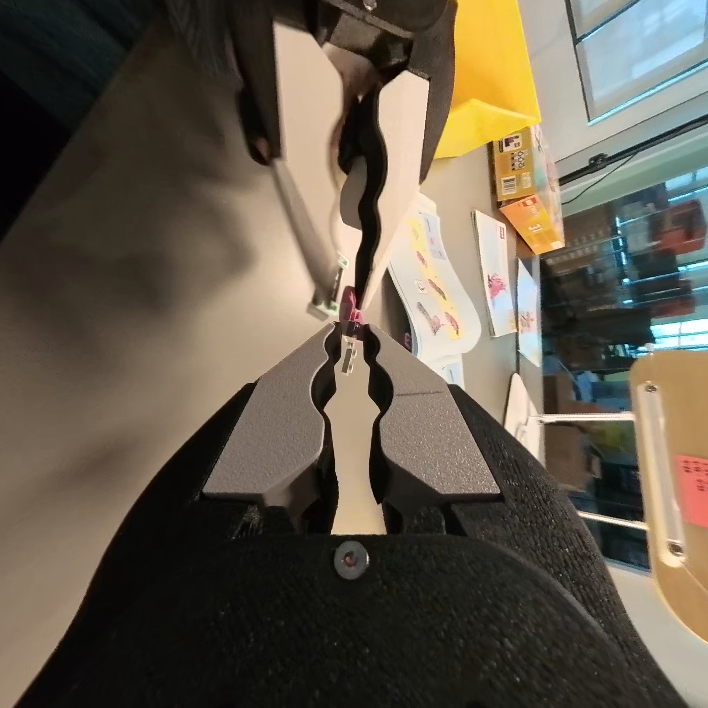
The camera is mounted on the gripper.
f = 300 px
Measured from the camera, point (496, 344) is 47.3 centimetres away.
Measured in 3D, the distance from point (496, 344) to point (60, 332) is 49.4 centimetres.
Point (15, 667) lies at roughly 10.2 centimetres from the camera.
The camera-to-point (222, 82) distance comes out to 18.0 centimetres.
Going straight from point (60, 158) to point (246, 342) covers 10.8 centimetres.
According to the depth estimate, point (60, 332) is 11.9 centimetres from the camera.
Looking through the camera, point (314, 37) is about 11.1 centimetres away.
